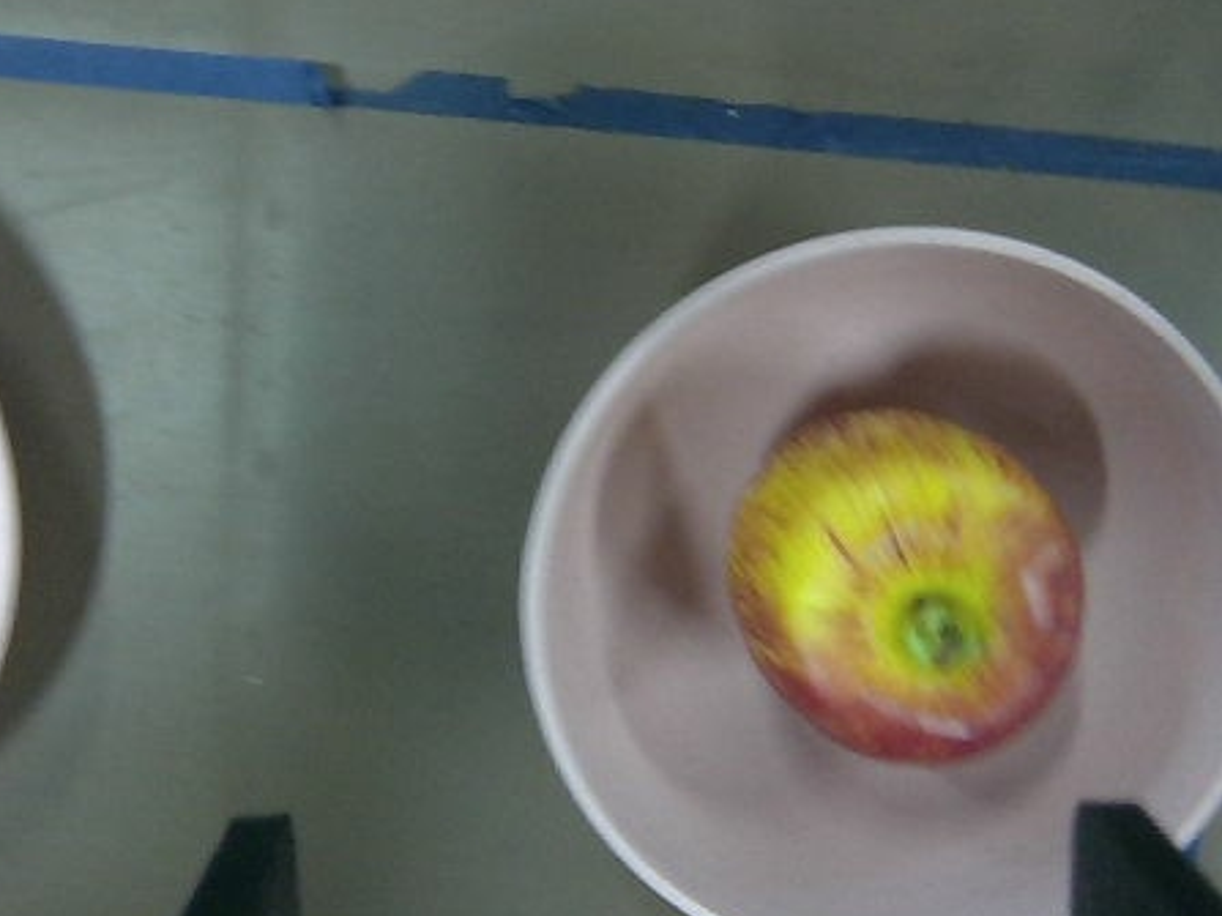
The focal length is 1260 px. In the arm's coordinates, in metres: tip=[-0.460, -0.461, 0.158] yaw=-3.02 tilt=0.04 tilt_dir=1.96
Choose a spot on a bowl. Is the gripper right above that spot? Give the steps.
Bowl: pixel (826, 857)
Where the gripper would land: (622, 546)
Error right in the picture ≈ 0.045 m
Error up in the picture ≈ -0.069 m
Picture right, in the arm's axes = (cos(yaw), sin(yaw)) = (cos(-3.02), sin(-3.02)) = (-0.993, -0.121)
Picture up, in the arm's axes = (-sin(yaw), cos(yaw)) = (0.121, -0.993)
Move = error right × picture right + error up × picture up = 0.045 × (-0.993, -0.121) + (-0.069) × (0.121, -0.993) = (-0.053, 0.063) m
Goal = tip + move = (-0.460, -0.461) + (-0.053, 0.063) = (-0.513, -0.398) m
Length of the move = √((-0.053)² + 0.063²) = 0.082 m
Lined up (within 0.02 m)? 0.082 ≥ 0.02, so no
